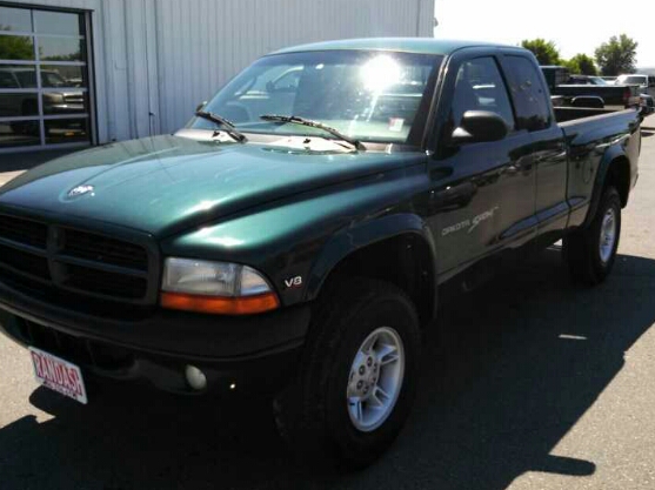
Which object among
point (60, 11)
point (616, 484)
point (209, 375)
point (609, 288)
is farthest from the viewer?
point (60, 11)

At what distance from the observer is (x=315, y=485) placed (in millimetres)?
2915

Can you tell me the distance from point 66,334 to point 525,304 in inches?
140

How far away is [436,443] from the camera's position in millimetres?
3253

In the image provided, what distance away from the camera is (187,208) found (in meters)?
2.57

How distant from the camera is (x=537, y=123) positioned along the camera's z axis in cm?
455

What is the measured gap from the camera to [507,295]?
18.1 feet

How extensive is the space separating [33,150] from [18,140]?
0.35 metres

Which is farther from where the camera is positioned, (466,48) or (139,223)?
(466,48)

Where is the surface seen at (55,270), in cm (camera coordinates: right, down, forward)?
(-104, 10, 272)

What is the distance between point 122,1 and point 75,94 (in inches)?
87.0

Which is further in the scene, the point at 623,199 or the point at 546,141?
the point at 623,199

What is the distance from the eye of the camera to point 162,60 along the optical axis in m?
15.8

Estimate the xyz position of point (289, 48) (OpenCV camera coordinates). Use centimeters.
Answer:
(-25, -128, 463)

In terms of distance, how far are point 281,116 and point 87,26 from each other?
12403 millimetres

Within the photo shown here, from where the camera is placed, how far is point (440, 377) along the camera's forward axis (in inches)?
156

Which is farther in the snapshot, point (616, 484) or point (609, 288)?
point (609, 288)

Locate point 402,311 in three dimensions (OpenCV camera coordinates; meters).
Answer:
(0.32, 0.29, 3.08)

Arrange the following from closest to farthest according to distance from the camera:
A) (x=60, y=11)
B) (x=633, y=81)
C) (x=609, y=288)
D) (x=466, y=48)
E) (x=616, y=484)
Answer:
1. (x=616, y=484)
2. (x=466, y=48)
3. (x=609, y=288)
4. (x=60, y=11)
5. (x=633, y=81)

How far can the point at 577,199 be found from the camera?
5083 mm

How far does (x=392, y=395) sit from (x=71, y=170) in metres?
1.74

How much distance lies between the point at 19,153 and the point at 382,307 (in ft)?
41.0

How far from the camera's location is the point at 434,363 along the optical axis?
13.6 ft
